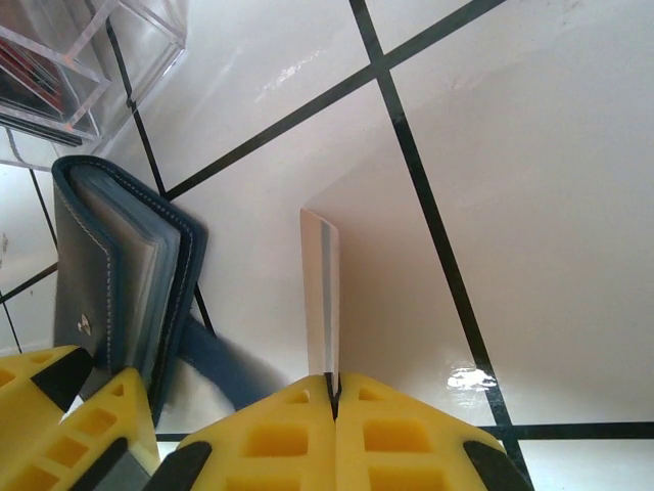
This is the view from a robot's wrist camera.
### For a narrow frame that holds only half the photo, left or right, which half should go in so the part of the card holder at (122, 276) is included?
left

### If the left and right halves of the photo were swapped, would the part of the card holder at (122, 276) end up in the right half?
yes

